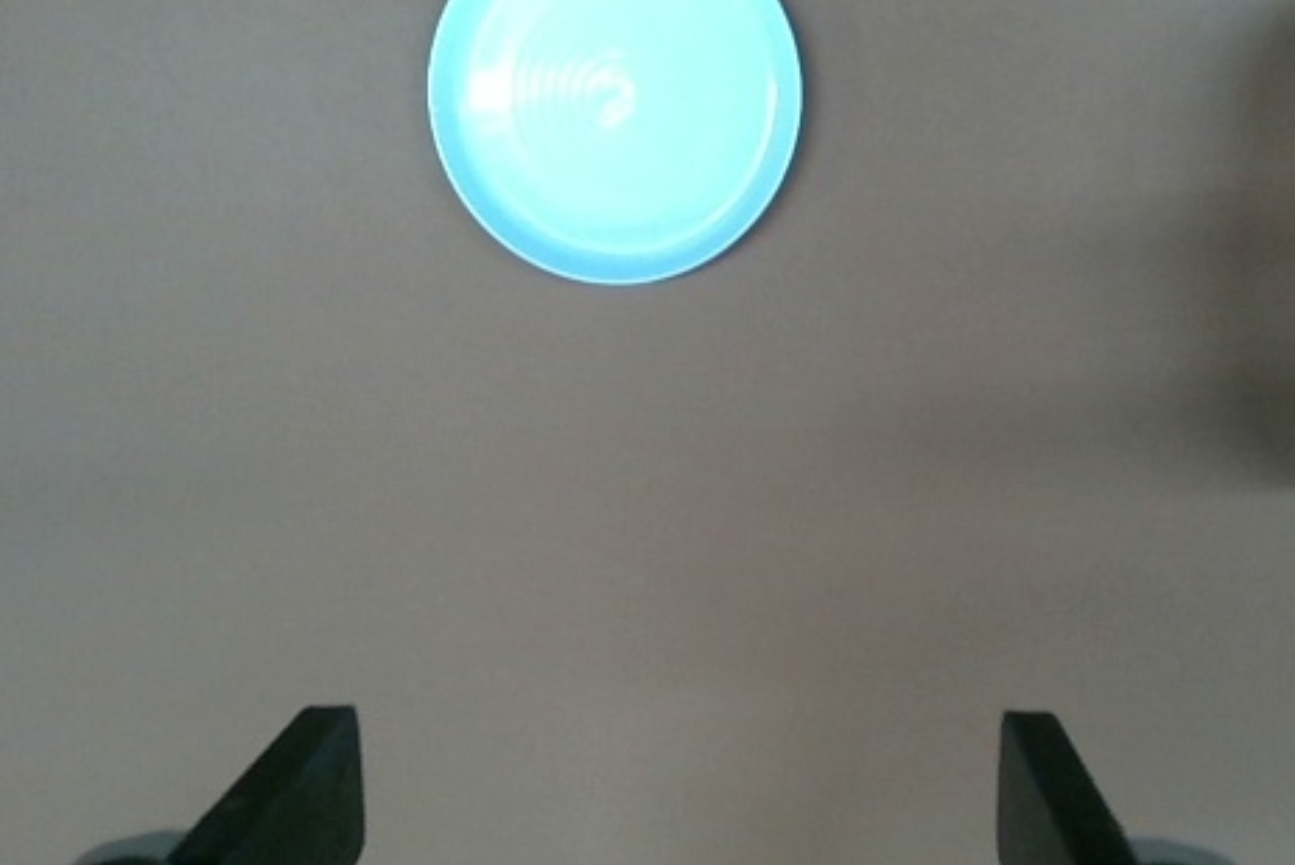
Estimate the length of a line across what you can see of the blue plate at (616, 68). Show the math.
Actual span ≈ 18.5 cm
Edges: (429, 92), (801, 92)
Apparent span = 801 − 429 = 372 px
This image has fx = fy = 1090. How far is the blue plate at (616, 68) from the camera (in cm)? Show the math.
Distance = focal length × actual span / apparent span = 1090 × 18.5 / 372 = 54.2 cm
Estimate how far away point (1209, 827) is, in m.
0.627
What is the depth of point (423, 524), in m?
0.602
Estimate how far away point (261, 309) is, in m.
0.580
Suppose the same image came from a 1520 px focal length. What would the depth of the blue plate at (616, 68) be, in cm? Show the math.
Distance = focal length × actual span / apparent span = 1520 × 18.5 / 372 = 75.6 cm
